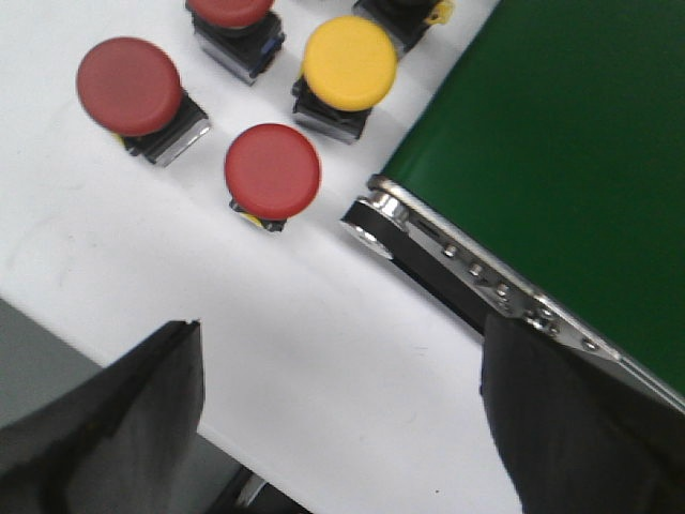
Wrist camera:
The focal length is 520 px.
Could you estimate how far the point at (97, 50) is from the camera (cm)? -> Estimated at 20.0 centimetres.
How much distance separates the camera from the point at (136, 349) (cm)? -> 9.6 centimetres, roughly.
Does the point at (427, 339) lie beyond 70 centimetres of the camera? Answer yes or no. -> No
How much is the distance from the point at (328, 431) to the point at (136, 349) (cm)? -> Around 20.2 centimetres, point to point.
